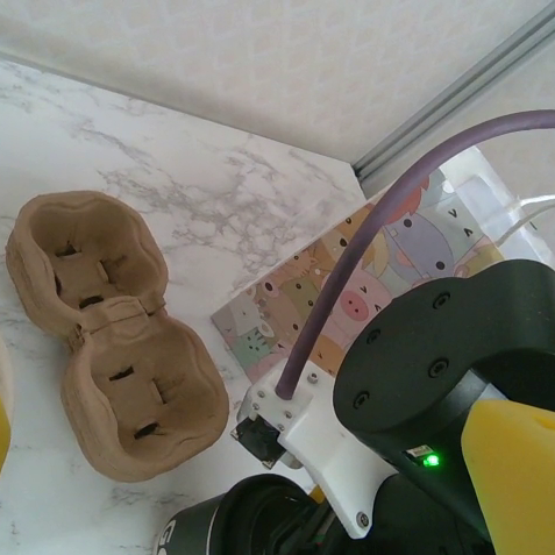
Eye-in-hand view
If someone named the wrong side of the colourful card at [374, 279] for the brown two-cup pulp carrier from the camera's view, which side would a correction say: right or left? Left.
Starting above the colourful card at [374, 279], does the gripper need to move right in the image to reach the brown two-cup pulp carrier? No.
